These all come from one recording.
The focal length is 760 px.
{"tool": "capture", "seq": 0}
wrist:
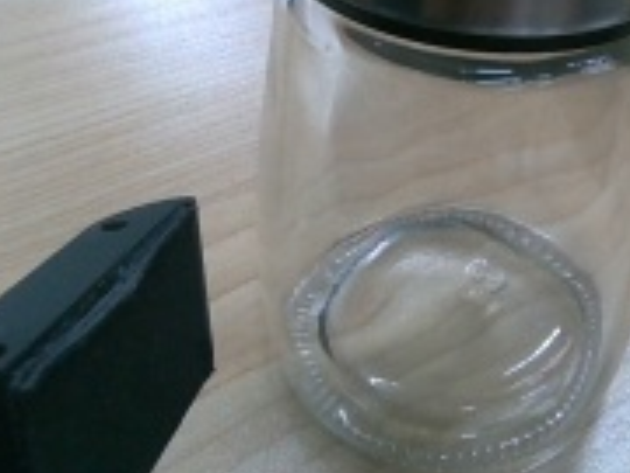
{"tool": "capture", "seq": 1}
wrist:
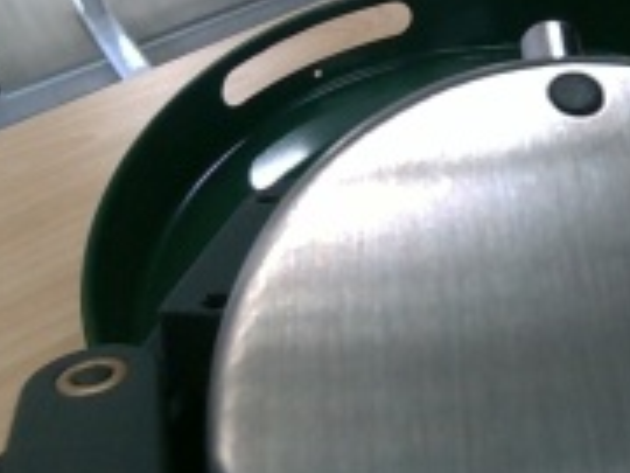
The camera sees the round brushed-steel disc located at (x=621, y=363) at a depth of 2.4 inches.
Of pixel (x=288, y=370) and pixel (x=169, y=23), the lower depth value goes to pixel (x=288, y=370).
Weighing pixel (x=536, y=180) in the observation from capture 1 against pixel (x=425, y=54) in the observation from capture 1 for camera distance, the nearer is pixel (x=536, y=180) in the observation from capture 1.
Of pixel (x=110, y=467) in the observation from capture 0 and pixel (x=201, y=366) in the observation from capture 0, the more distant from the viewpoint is pixel (x=201, y=366) in the observation from capture 0.
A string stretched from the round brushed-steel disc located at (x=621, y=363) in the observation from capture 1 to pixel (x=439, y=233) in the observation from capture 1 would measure 0.8 inches.
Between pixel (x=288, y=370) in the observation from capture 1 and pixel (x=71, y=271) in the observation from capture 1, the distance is 11.4 inches.
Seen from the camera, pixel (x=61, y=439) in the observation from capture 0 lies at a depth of 2.8 inches.
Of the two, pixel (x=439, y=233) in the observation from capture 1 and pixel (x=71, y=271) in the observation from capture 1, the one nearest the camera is pixel (x=439, y=233) in the observation from capture 1.
